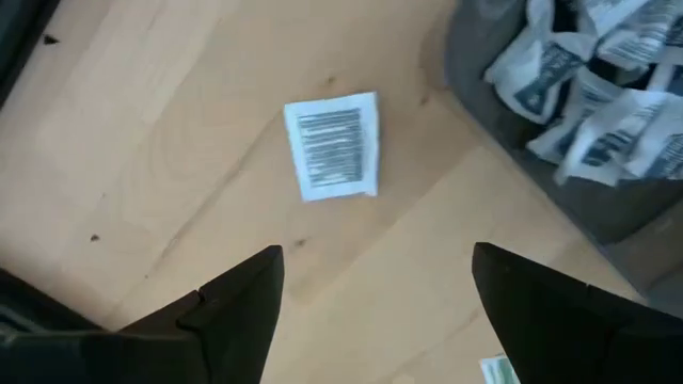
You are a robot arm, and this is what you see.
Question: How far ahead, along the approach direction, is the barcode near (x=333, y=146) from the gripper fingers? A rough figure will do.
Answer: Around 9 centimetres to go.

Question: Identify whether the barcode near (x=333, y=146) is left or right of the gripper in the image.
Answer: Easy: left.

